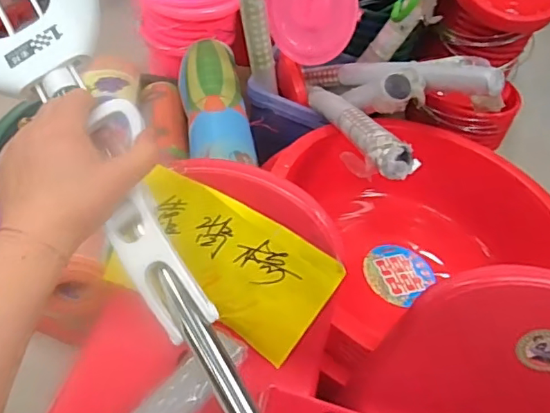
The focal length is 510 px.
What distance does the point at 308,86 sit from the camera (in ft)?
5.257

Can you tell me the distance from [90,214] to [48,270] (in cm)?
4.3

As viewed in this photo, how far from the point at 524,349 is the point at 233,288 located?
0.355 metres

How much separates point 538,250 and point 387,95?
482 millimetres

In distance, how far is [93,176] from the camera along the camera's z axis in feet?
1.104

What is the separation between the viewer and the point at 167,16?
1.612 m

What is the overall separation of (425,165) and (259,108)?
0.504 m

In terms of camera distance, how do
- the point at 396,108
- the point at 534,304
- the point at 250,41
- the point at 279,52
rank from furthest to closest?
the point at 279,52, the point at 250,41, the point at 396,108, the point at 534,304

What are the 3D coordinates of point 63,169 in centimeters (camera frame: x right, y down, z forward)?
(-13.9, -2.5, 32.8)

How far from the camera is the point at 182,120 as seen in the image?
1397mm

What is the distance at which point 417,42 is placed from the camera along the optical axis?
71.18 inches

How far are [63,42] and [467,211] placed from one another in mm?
1164

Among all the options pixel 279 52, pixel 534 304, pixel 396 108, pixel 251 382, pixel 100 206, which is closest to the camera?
pixel 100 206

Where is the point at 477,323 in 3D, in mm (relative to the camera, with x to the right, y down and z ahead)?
(234, 131, 660)

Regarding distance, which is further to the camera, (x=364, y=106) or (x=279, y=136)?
(x=279, y=136)

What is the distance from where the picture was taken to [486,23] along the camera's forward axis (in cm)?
163.6

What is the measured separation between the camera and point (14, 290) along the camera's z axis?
0.307 meters

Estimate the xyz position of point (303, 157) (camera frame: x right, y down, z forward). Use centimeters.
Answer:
(6.7, -12.6, 126.9)

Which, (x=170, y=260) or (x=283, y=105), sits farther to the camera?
(x=283, y=105)

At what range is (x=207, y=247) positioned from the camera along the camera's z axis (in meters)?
0.709

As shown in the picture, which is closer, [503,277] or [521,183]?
[503,277]

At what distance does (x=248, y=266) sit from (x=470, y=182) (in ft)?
2.694

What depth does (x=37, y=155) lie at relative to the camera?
0.326 meters
